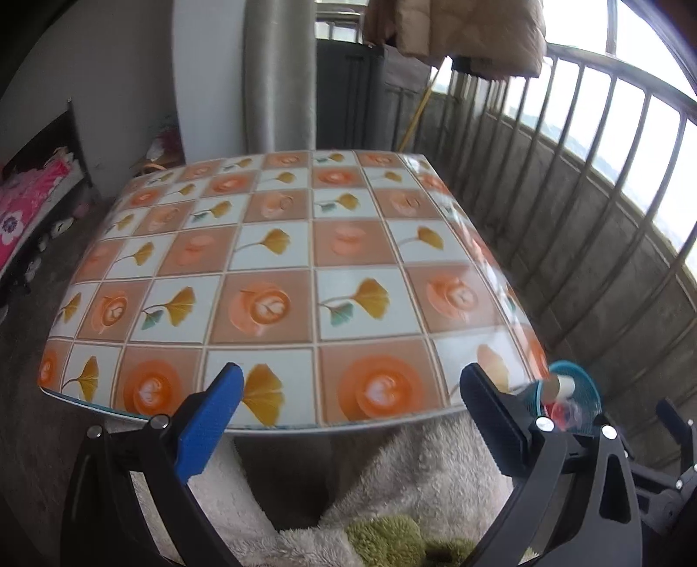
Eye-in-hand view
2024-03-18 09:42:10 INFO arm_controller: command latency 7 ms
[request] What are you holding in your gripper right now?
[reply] Nothing; no object is held between the gripper fingers.
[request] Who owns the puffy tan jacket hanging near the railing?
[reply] I can't tell who owns it from the photo.
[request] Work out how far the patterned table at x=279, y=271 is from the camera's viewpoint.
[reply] 28.3 cm
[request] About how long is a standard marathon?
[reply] About 42.2 kilometres
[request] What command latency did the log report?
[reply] 7 ms
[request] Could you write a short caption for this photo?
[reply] A checkered table printed with coffee cups and yellow leaves stands beside a metal railing.
